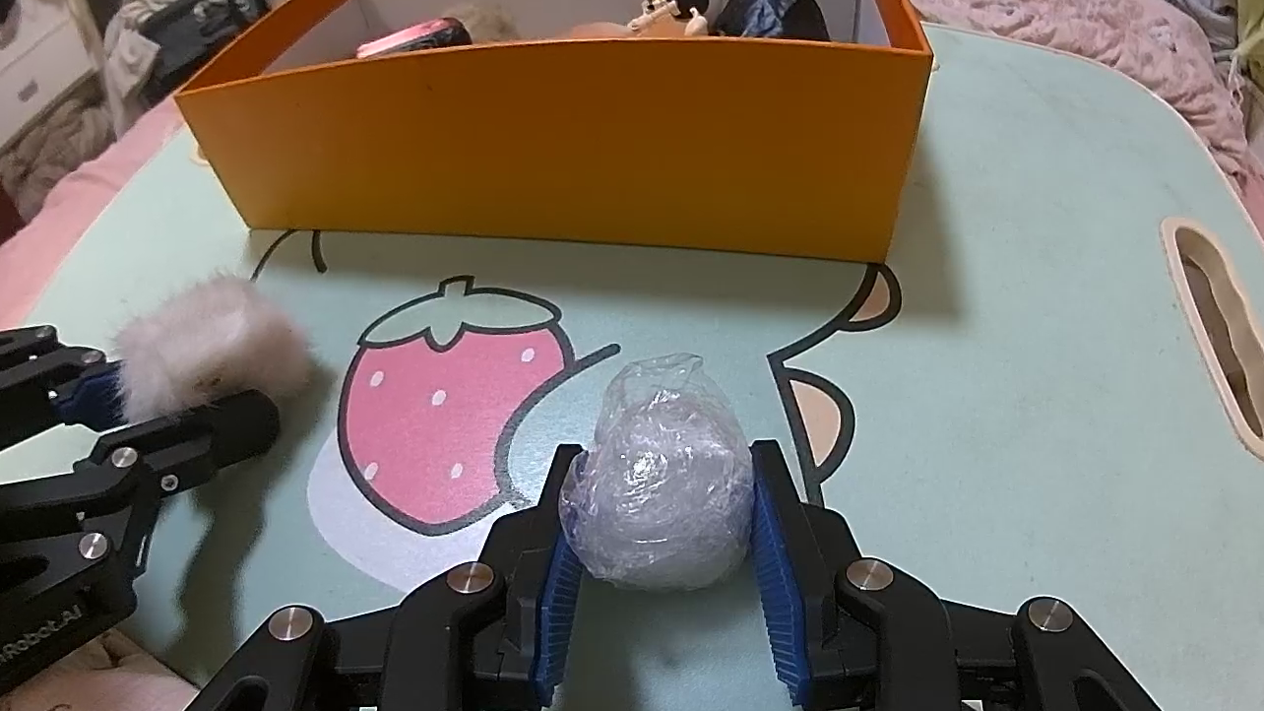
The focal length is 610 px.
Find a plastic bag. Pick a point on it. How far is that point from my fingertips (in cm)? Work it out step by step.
Where the fingertips would meet: pixel (669, 470), depth ~ 12.9 cm
Plastic bag: pixel (657, 503), depth ~ 9.8 cm
Forward = object depth - fingertip depth = 9.8 - 12.9 = -3.1 cm
Right of the fingertips ~ -0.2 cm
Down from the fingertips ~ -0.3 cm
Straight-line distance = sqrt(forward**2 + right**2 + down**2) = sqrt((-3.1)**2 + (-0.2)**2 + (-0.3)**2) = 3.1 cm
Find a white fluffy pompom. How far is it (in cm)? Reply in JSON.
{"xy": [220, 339], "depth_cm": 12.1}
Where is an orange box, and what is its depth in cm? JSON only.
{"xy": [678, 143], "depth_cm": 14.1}
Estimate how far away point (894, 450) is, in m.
0.130
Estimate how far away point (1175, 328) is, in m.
0.143
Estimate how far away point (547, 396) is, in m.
0.147
